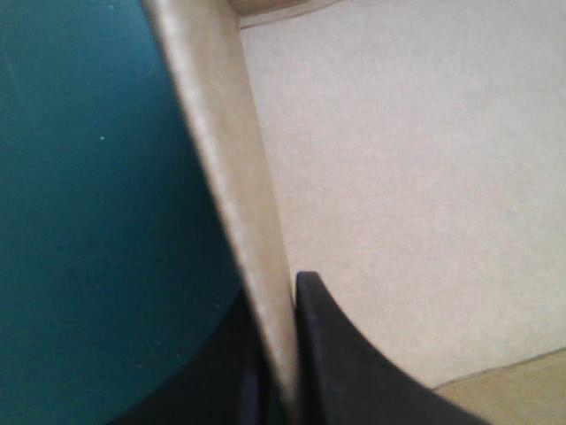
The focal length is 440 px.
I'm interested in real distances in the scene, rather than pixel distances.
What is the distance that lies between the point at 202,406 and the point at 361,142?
119 mm

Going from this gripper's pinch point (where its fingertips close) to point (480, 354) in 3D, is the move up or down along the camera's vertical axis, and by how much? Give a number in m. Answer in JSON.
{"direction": "down", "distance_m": 0.041}

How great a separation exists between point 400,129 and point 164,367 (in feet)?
0.441

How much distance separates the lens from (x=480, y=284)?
0.614 feet

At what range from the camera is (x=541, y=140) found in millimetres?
170

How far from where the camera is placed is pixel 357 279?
0.179 meters

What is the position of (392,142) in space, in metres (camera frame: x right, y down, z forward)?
(0.042, -0.018, 0.164)

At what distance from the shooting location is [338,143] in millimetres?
162

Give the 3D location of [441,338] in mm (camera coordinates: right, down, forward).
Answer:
(71, 64, 192)

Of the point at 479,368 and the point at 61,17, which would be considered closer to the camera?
the point at 61,17

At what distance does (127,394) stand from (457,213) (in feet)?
0.506

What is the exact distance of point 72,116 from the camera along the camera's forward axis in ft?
0.497

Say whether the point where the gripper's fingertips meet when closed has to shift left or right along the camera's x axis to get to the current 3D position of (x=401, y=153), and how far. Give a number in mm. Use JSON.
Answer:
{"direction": "right", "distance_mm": 45}

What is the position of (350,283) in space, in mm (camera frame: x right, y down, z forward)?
(29, 38, 179)

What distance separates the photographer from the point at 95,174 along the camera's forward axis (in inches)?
6.21

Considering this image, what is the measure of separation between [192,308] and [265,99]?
0.289 feet

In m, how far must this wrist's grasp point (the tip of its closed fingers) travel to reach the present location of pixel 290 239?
0.052

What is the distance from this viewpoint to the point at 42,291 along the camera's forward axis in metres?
0.167

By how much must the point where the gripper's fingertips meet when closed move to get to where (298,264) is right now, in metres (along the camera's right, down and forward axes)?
(0.006, -0.002, 0.053)

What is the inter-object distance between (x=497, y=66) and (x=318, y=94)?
66 millimetres

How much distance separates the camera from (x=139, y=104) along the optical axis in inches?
6.02

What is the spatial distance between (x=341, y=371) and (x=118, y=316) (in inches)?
5.01

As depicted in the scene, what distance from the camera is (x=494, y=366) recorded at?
0.200 m
